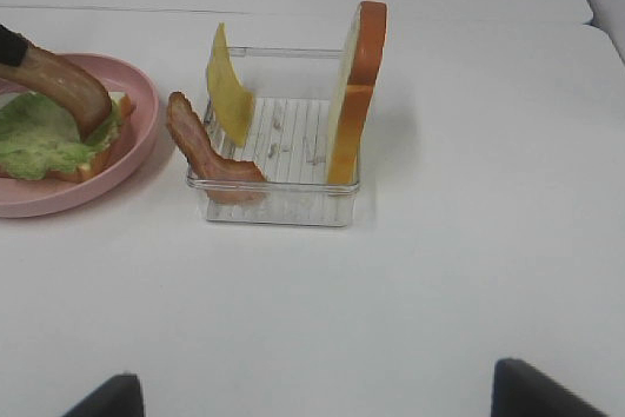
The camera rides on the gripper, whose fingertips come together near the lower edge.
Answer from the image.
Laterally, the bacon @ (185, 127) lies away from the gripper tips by 0.085 meters left.
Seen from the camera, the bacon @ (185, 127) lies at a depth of 0.437 meters.
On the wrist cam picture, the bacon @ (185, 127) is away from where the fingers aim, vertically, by 0.004 meters up.
